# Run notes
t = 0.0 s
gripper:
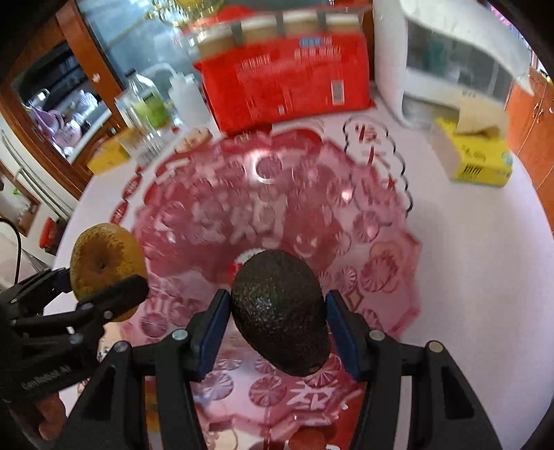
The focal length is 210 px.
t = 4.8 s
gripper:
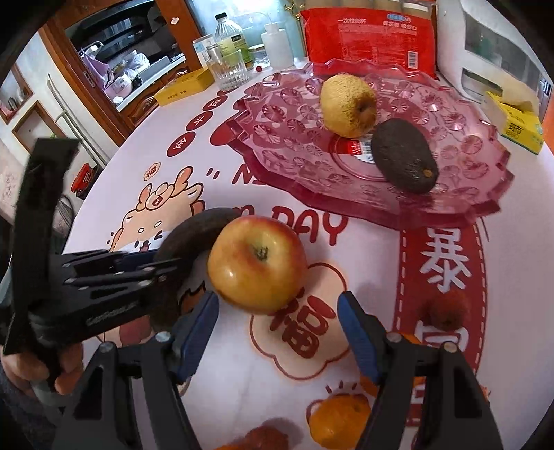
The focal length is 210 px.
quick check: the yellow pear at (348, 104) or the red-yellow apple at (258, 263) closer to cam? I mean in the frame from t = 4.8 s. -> the red-yellow apple
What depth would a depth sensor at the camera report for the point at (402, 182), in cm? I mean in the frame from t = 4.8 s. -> about 13.5 centimeters
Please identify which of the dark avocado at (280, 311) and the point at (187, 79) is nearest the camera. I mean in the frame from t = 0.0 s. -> the dark avocado at (280, 311)
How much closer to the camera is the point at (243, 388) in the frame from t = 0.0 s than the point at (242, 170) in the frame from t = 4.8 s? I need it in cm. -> 7.0 centimeters
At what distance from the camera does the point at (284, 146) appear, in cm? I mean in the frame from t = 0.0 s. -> about 20.7 centimeters
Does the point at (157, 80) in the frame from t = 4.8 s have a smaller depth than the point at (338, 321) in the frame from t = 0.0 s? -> no
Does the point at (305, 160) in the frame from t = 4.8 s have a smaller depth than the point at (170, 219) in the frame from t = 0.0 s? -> yes
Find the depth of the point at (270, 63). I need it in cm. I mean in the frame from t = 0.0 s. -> about 23.1 centimeters
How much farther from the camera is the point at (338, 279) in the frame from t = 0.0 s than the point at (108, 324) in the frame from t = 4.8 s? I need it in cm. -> 10.1 centimeters
